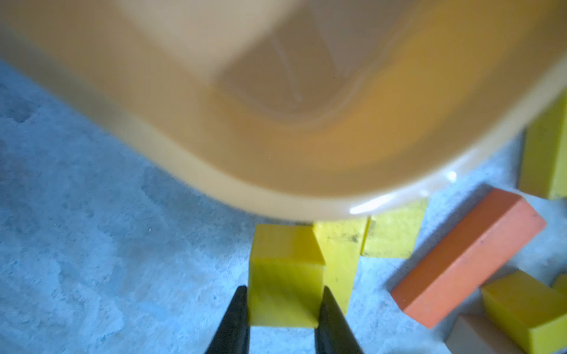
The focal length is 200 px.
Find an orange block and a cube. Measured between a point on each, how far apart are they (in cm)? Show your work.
Orange block: pixel (497, 229), depth ≈ 10.9 cm
Cube: pixel (286, 269), depth ≈ 7.4 cm
Difference in the image plane ≈ 11.7 cm
Depth difference = 10.9 - 7.4 = 3.5 cm
Straight-line distance = √(difference in the image plane² + depth difference²) = √(11.7² + 3.5²) = 12.2 cm
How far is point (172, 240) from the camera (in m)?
0.113
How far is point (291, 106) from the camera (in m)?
0.094
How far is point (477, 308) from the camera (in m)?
0.146
